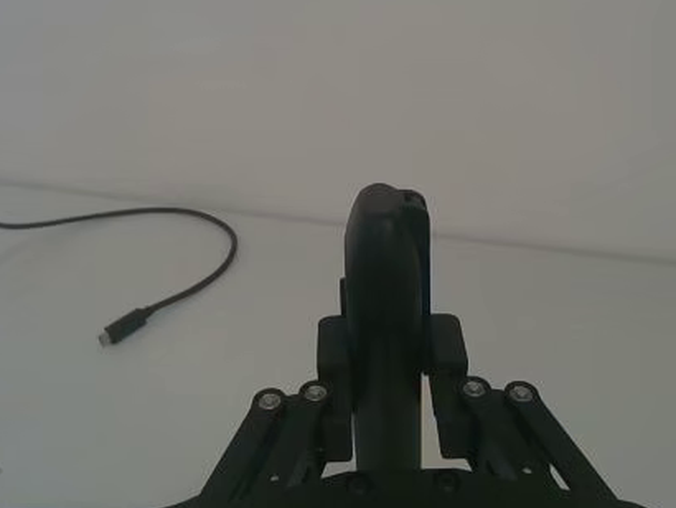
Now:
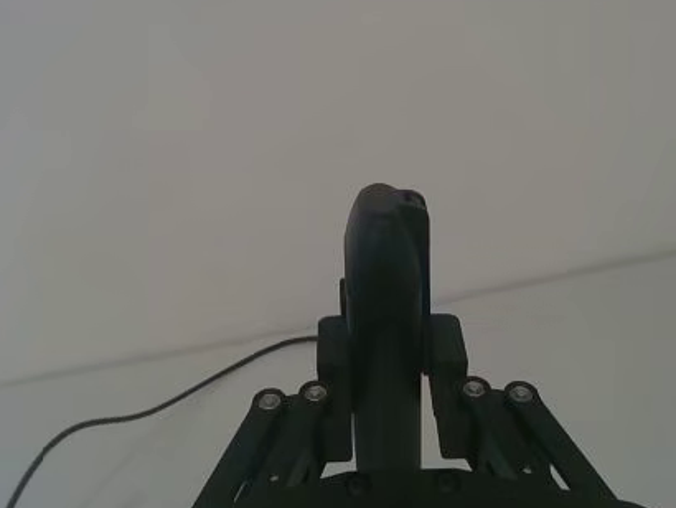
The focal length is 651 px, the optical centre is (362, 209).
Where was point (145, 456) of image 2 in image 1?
[1, 265]
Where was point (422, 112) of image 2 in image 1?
[393, 39]
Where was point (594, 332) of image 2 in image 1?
[470, 287]
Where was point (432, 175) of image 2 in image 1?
[378, 101]
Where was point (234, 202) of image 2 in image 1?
[178, 54]
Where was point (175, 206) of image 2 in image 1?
[115, 36]
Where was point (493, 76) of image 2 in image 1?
[470, 31]
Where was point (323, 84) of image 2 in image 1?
out of view
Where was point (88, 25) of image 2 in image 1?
out of view
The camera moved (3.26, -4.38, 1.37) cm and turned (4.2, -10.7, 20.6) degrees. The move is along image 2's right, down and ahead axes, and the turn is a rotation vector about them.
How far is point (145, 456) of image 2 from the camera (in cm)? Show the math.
Match in image 1: (1, 265)
Lens distortion: small
Corrected for the turn = (1, 265) rotated by (-4.2, 10.7, -20.6) degrees = (187, 402)
Parallax in y = 402 - 456 = -54 px
Pixels from centre = 402 - 209 = 193 px
Depth = (focal length * move down - pixels from centre * move ahead) / parallax = (651 * (-4.38) - 193 * 1.37) / (-54) = (-2851.38 - 264.41) / (-54) = -3115.79 / (-54) = 57.7 cm
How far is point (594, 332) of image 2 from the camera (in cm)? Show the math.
Match in image 1: (470, 287)
Lens distortion: small
Corrected for the turn = (470, 287) rotated by (-4.2, 10.7, -20.6) degrees = (631, 272)
Parallax in y = 272 - 332 = -60 px
Pixels from centre = 272 - 209 = 63 px
Depth = (focal length * move down - pixels from centre * move ahead) / parallax = (651 * (-4.38) - 63 * 1.37) / (-60) = (-2851.38 - 86.31) / (-60) = -2937.69 / (-60) = 49.0 cm
